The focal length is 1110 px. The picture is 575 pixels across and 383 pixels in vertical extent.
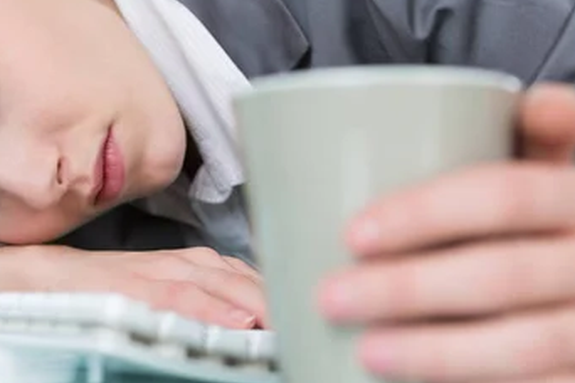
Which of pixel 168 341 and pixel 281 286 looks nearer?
pixel 281 286

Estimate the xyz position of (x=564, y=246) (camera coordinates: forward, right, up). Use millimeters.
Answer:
(357, 88, -17)

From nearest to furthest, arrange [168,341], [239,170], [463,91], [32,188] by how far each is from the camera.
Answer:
[463,91] → [168,341] → [32,188] → [239,170]

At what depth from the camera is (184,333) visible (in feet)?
1.54

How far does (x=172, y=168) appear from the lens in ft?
2.97

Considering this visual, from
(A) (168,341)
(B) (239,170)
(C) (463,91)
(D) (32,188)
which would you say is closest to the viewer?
(C) (463,91)

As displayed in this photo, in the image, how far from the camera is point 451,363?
347mm

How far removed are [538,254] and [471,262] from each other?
24 millimetres

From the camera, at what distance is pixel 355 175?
347 millimetres

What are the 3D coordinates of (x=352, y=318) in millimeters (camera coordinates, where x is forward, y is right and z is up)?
(347, 20, -39)

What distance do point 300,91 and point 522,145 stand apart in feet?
0.28

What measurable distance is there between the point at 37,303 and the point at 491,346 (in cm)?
23

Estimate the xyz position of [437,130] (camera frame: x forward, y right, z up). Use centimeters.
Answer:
(34, 5, 2)

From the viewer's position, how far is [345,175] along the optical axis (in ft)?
1.14

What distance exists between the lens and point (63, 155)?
2.65 feet

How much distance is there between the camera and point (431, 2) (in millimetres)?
796

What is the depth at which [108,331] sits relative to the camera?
1.47 feet

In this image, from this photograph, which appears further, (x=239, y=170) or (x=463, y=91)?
(x=239, y=170)

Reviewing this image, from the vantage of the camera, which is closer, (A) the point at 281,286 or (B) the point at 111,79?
(A) the point at 281,286

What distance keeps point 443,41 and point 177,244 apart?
347mm

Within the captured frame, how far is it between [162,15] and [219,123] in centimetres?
10

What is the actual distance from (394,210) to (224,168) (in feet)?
2.04

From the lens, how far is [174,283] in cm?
64
